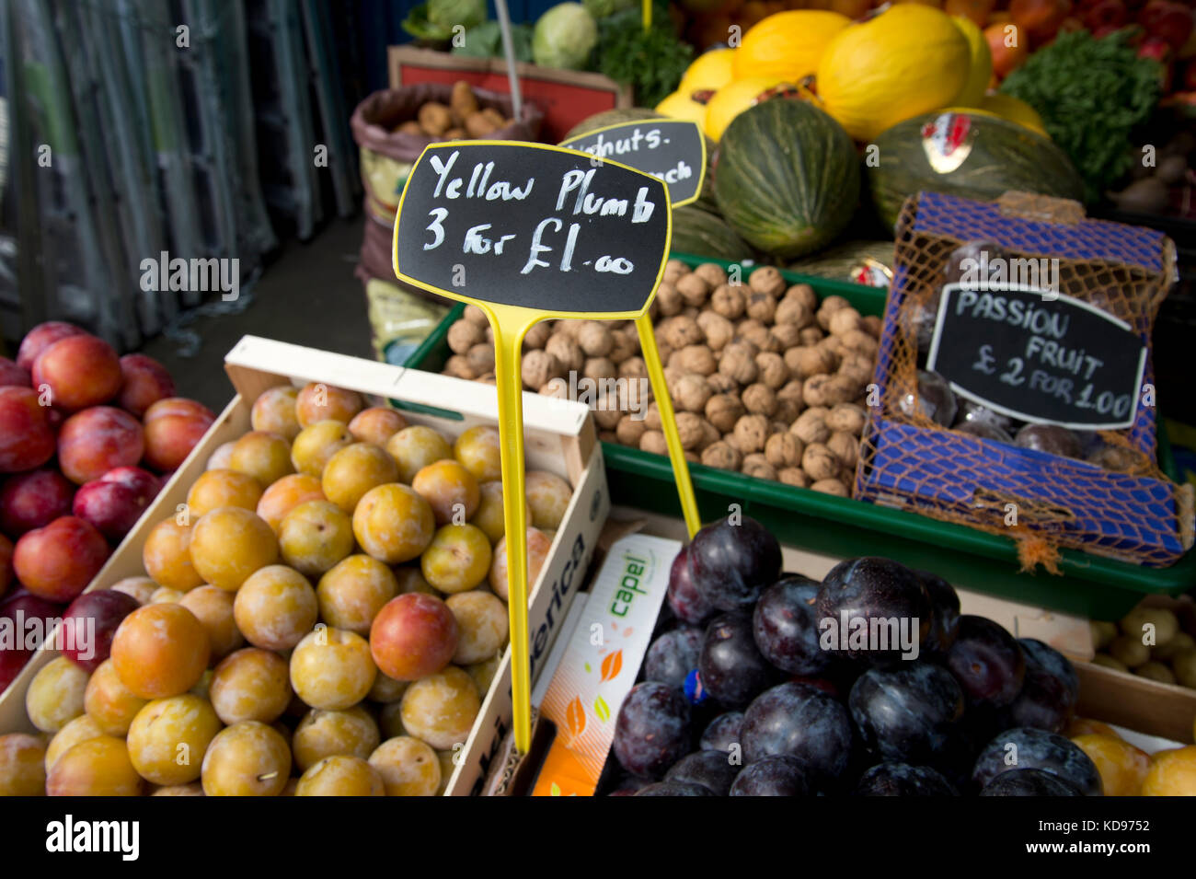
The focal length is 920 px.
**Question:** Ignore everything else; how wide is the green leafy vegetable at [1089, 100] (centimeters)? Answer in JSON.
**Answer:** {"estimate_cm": 20.1}

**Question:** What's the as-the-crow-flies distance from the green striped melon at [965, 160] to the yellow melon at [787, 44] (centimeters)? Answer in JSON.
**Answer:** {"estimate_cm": 30.0}

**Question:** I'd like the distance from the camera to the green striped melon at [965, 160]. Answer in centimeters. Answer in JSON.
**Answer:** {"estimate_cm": 97.6}

